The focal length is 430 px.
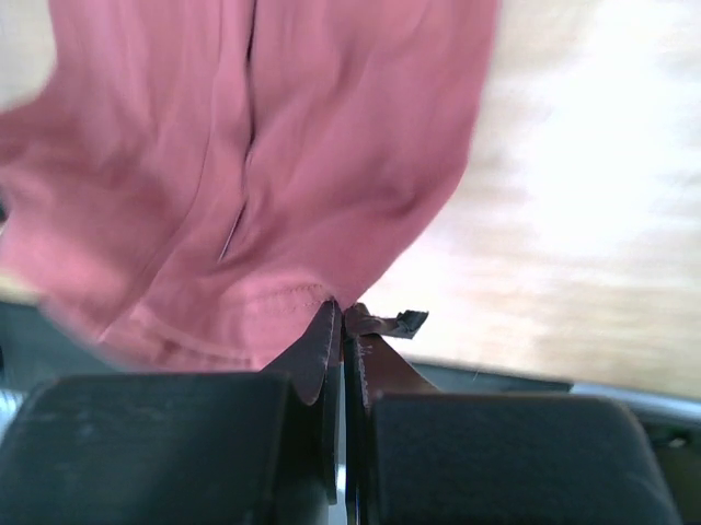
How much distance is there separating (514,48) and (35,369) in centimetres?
43.6

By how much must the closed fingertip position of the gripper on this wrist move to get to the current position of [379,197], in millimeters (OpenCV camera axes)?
(17, -52, 80)

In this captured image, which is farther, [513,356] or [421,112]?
[513,356]

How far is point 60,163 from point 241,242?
0.117 metres

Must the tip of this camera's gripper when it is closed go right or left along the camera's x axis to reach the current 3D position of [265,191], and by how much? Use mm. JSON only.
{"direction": "left", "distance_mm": 45}

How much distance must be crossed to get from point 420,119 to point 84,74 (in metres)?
0.196

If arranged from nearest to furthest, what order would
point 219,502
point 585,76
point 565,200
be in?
point 219,502 < point 585,76 < point 565,200

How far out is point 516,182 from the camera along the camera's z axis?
0.742 ft

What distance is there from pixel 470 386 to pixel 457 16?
8.43 inches

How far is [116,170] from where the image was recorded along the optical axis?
9.98 inches

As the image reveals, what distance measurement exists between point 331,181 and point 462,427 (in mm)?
205

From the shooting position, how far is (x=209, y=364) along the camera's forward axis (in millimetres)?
253

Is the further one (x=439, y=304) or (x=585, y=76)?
(x=439, y=304)

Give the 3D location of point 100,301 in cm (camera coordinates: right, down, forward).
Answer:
(-14.2, 2.2, 24.0)

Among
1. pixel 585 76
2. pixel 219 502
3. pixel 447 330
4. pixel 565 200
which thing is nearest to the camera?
pixel 219 502

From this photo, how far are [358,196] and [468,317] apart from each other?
0.102m

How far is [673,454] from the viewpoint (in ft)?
0.779

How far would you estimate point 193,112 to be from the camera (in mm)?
237

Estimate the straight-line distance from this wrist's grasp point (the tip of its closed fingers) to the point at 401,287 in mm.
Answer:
120

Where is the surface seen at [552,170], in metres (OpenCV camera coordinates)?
(0.103, -0.047, 0.220)

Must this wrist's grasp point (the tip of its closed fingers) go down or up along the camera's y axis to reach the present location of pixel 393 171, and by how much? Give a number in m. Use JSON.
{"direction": "up", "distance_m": 0.065}

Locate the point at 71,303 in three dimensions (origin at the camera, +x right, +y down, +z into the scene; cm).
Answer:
(-15.7, 2.3, 23.8)

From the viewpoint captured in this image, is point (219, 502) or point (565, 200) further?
point (565, 200)

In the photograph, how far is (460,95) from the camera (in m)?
0.209

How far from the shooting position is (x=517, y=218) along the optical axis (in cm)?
23.3

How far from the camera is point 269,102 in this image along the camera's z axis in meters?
0.226

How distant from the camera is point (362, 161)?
0.732ft
